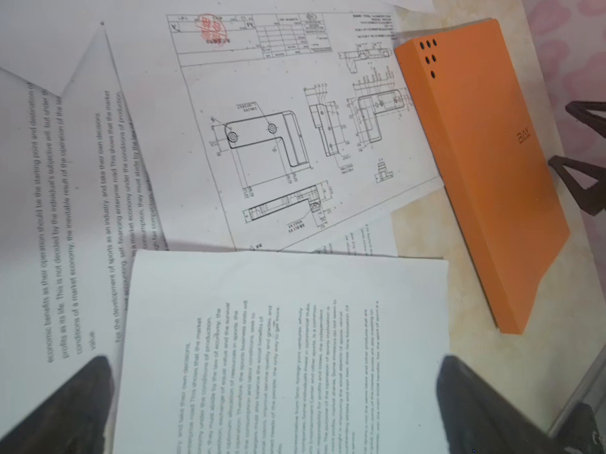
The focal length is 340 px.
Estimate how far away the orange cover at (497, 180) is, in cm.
36.1
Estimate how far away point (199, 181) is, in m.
0.224
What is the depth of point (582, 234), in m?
0.515
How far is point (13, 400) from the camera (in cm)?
16.3
